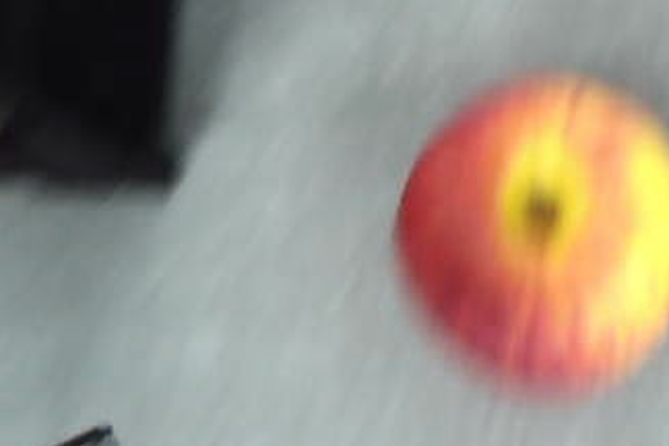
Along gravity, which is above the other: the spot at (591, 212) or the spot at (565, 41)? the spot at (591, 212)
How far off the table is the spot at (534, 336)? 5.9cm
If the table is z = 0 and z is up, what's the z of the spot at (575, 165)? 6.2cm
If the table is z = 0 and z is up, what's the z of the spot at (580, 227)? 6.2cm
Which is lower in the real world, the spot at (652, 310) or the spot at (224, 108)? the spot at (224, 108)
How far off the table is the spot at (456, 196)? 6.2cm
